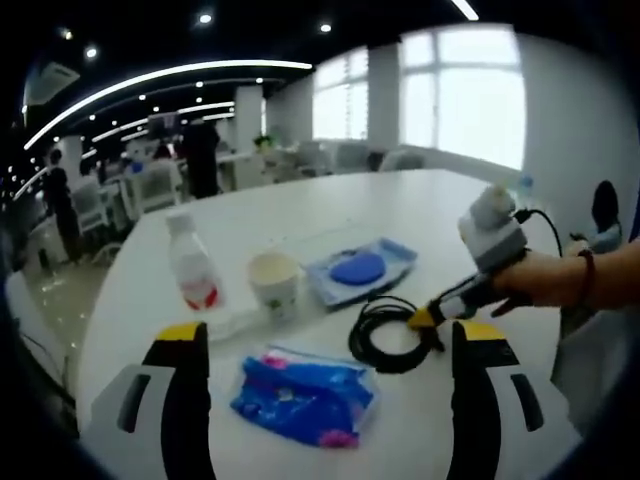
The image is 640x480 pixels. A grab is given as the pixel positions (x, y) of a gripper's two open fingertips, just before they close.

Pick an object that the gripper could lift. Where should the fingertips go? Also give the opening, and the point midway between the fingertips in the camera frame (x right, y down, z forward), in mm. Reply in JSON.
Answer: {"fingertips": [[243, 289], [307, 279]], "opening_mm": 89, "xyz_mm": [-71, 68, 274]}

